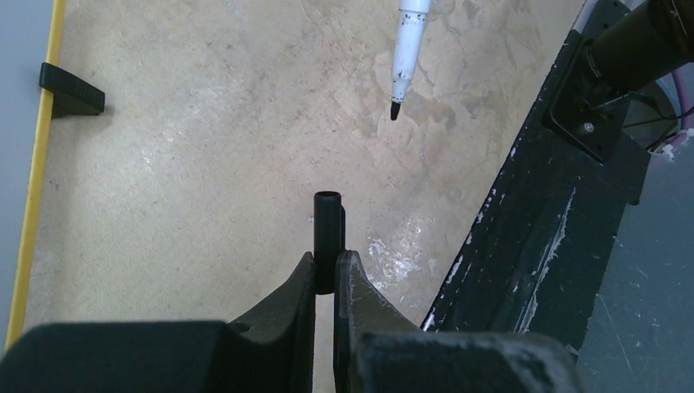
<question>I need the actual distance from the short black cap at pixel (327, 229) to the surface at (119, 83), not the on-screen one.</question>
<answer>0.17 m</answer>
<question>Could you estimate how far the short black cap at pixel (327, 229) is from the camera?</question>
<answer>0.13 m</answer>
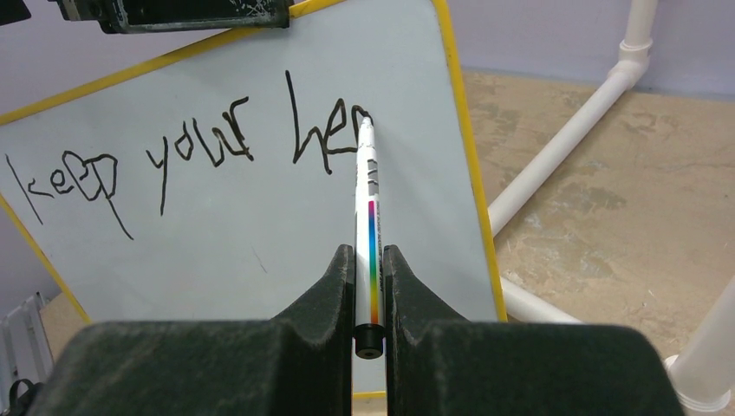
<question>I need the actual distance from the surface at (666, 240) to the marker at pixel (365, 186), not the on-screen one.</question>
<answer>0.31 m</answer>
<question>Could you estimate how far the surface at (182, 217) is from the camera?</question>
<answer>0.26 m</answer>
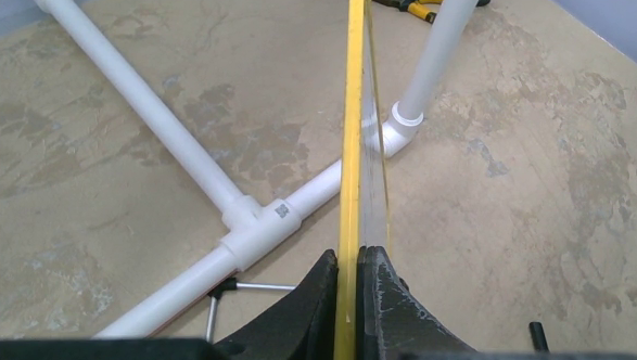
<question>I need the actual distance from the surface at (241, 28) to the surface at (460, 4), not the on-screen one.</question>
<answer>0.29 m</answer>
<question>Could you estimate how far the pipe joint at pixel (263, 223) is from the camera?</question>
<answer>0.41 m</answer>
